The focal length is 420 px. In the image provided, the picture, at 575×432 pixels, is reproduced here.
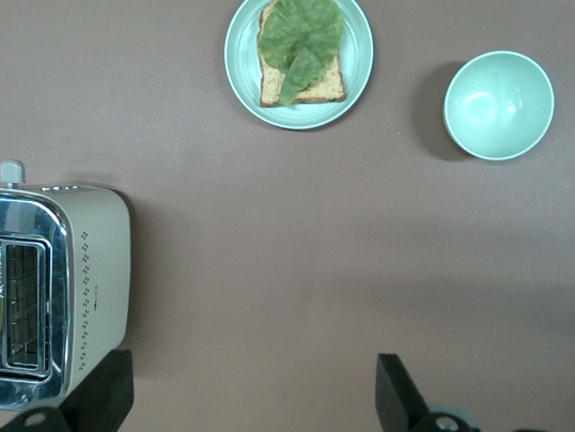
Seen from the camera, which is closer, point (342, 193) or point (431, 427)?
point (431, 427)

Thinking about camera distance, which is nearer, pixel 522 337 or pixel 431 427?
pixel 431 427

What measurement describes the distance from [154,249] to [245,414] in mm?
291

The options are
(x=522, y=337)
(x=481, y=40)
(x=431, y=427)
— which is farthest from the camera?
(x=522, y=337)

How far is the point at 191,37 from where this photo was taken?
58.0cm

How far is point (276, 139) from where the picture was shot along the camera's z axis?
592 millimetres

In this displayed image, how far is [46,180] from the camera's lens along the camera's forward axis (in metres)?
0.609

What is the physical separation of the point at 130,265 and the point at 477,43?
0.587 meters

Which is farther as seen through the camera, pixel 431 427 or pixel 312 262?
pixel 312 262

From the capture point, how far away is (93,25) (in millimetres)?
583

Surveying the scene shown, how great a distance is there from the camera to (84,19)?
1.910 feet

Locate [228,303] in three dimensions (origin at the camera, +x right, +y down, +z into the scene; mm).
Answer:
(-89, 131, 620)

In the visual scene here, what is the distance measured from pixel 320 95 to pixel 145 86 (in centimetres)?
25.0

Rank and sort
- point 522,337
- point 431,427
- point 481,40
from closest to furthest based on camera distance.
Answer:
point 431,427 → point 481,40 → point 522,337

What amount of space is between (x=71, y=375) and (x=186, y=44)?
0.451 metres

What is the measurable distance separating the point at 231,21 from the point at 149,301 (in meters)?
0.424

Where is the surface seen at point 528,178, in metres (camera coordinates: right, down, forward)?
(0.340, -0.054, 0.586)

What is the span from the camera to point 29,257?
448mm

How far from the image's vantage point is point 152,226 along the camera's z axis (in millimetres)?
611

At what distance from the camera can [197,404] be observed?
0.639 metres

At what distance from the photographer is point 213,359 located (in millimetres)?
630

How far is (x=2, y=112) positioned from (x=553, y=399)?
0.923m

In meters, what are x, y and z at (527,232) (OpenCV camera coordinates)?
(0.343, 0.024, 0.594)
